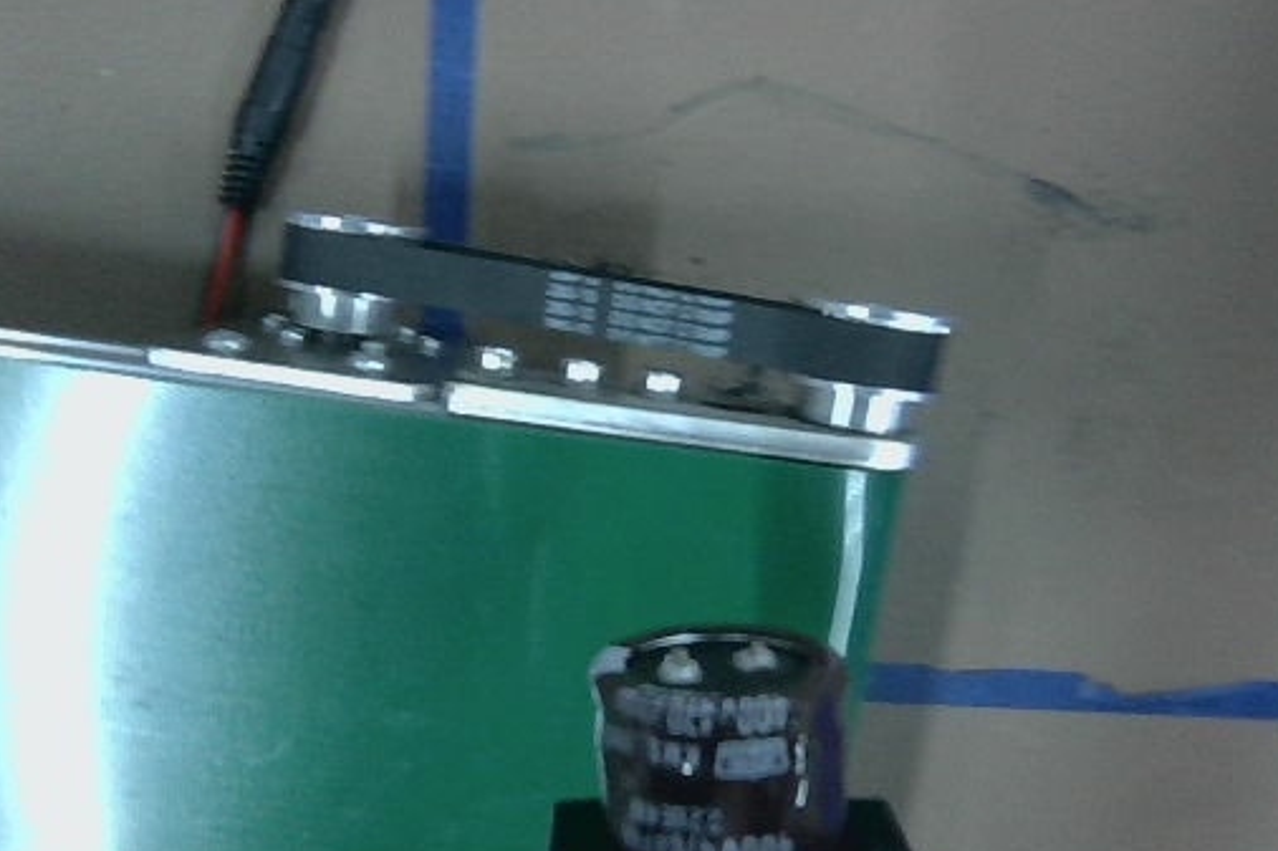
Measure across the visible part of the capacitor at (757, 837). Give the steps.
Real size ≈ 2.7 cm
Endpoints: (612, 837), (837, 837)
Apparent size = 837 - 612 = 225 px
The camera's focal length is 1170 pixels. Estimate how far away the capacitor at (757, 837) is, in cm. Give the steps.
Depth = focal length × real size / apparent size = 1170 × 2.7 / 225 = 14.0 cm
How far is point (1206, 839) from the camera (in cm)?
29.0
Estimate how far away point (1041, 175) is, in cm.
25.8
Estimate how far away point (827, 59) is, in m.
0.252
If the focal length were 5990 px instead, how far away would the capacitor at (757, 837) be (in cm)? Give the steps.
Depth = focal length × real size / apparent size = 5990 × 2.7 / 225 = 71.9 cm
